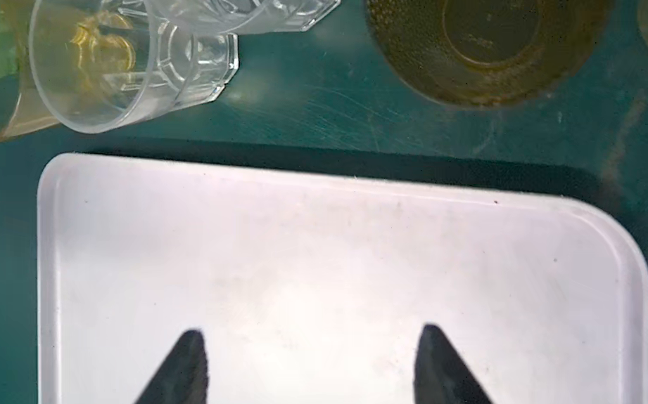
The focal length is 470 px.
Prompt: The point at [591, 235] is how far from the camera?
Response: 9.3 in

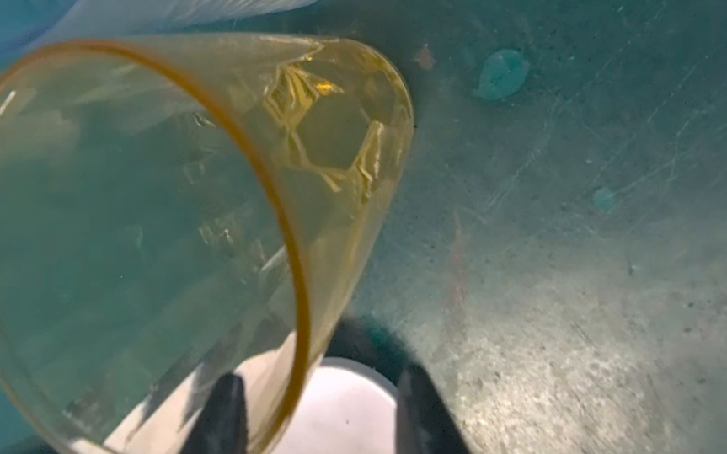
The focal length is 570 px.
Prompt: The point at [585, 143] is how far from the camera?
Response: 8.2 in

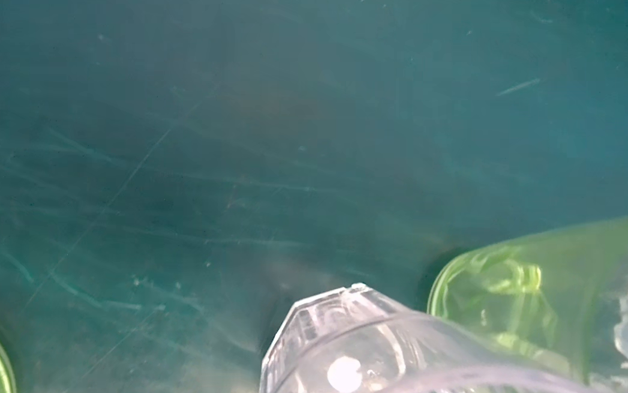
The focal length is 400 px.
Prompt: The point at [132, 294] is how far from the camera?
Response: 5.5 in

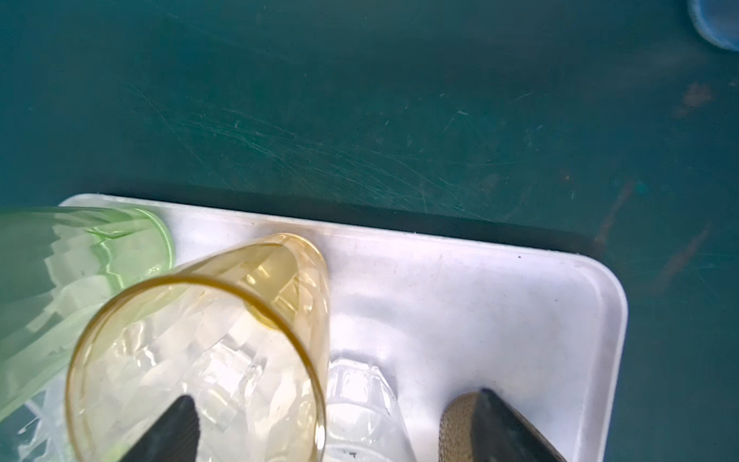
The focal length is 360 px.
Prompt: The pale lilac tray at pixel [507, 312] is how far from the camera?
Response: 10.1 in

